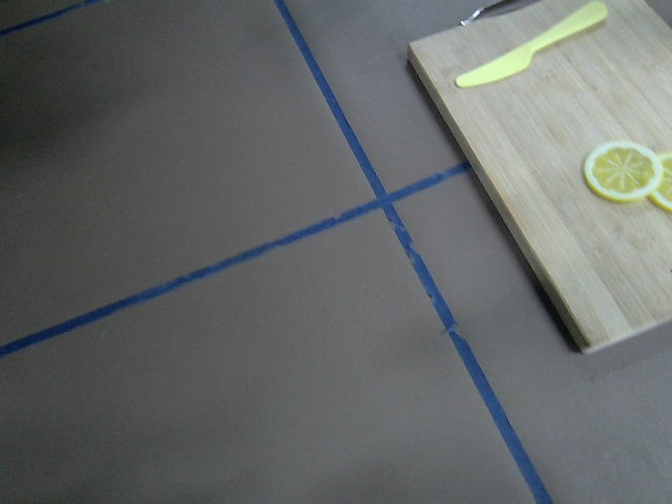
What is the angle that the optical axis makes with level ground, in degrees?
65
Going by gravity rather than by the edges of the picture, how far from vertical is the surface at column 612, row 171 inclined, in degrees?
84
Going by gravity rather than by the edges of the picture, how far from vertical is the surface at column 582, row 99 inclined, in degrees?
90
